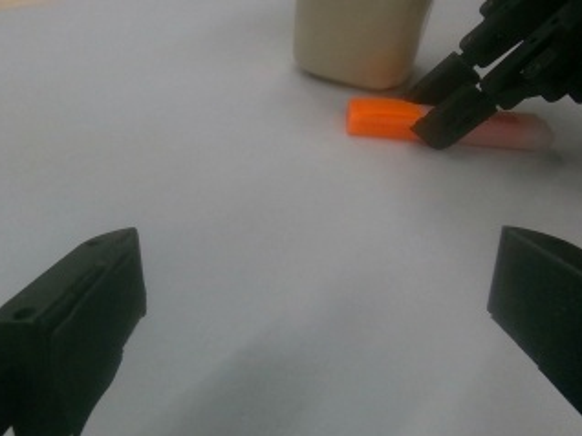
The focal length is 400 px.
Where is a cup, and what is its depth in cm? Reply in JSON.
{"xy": [361, 43], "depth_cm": 24.4}
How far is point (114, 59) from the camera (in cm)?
27.9
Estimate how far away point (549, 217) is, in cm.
20.2
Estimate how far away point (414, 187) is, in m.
0.21
